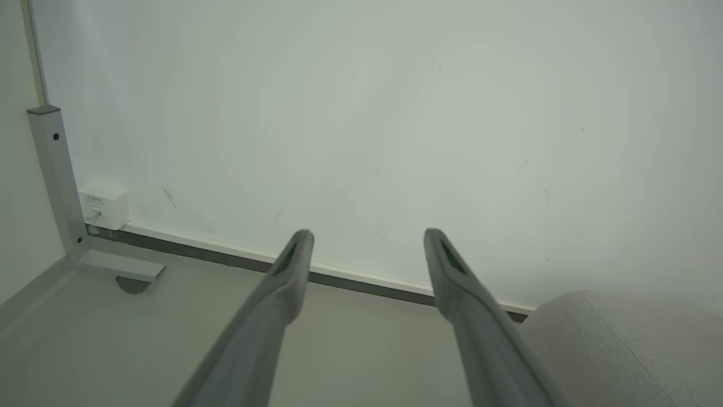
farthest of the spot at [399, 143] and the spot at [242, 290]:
spot at [242, 290]
